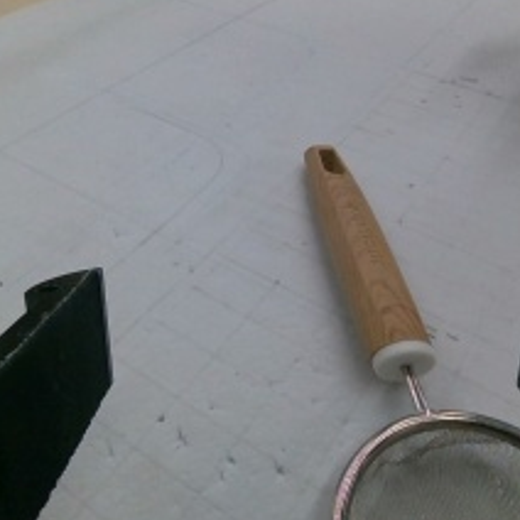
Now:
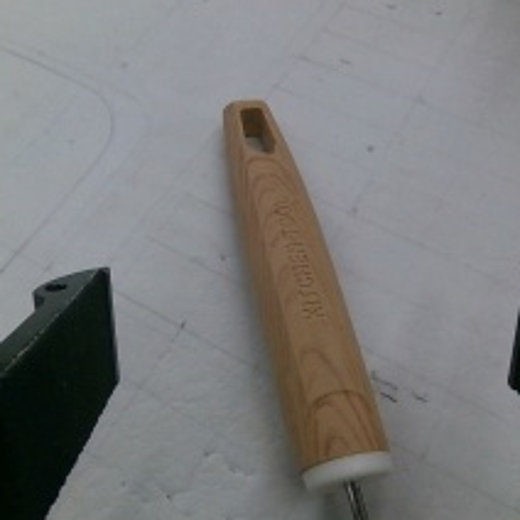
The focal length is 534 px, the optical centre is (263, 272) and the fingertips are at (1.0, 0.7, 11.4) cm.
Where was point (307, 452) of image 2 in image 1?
[376, 340]
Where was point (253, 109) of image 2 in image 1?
[328, 150]
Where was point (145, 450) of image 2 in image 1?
[252, 354]
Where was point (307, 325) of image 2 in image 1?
[373, 268]
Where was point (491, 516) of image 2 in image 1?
[507, 411]
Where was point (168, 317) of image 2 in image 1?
[266, 276]
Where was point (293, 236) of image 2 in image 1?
[361, 221]
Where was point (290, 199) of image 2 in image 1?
[358, 202]
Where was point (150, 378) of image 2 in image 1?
[254, 312]
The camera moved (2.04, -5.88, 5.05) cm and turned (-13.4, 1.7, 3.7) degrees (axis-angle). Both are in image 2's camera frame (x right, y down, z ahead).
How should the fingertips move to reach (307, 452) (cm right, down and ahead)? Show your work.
In image 1: (376, 340)
Lens distortion: small
Corrected for the turn = (376, 340) rotated by (13.4, -1.7, -3.7) degrees = (359, 208)
Disparity in y = 208 - 452 = -244 px
Pixels from centre = 208 - 272 = -64 px
Depth = (focal length * move down - pixels from centre * move ahead) / disparity = (534 * (-5.88) - (-64) * 5.05) / (-244) = (-3139.92 - (-323.2)) / (-244) = -2816.72 / (-244) = 11.5 cm
Right of the camera = (x - centre x) * depth / focal length = (307 - 263) * 11.5 / 534 = 0.9 cm
Down from the camera = (y - centre y) * depth / focal length = (452 - 272) * 11.5 / 534 = 3.9 cm
From the fingertips = (right, down, depth) - fingertips = (0.9, 3.9, 11.5) - (1.0, 0.7, 11.4) = (-0.1, 3.2, 0.1) cm
Would the fingertips close on that exact spot? no
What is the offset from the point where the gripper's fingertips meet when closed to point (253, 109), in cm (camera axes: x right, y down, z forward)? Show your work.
In image 1: (328, 150)
Lens distortion: small
Corrected for the turn = (328, 150) rotated by (13.4, -1.7, -3.7) degrees = (304, 5)
Disparity in y = 5 - 109 = -104 px
Pixels from centre = 5 - 272 = -267 px
Depth = (focal length * move down - pixels from centre * move ahead) / disparity = (534 * (-5.88) - (-267) * 5.05) / (-104) = (-3139.92 - (-1348.35)) / (-104) = -1791.57 / (-104) = 17.2 cm
Right of the camera = (x - centre x) * depth / focal length = (253 - 263) * 17.2 / 534 = -0.3 cm
Down from the camera = (y - centre y) * depth / focal length = (109 - 272) * 17.2 / 534 = -5.3 cm
From the fingertips = (right, down, depth) - fingertips = (-0.3, -5.3, 17.2) - (1.0, 0.7, 11.4) = (-1.3, -6.0, 5.8) cm
Would the fingertips close on that exact spot? no
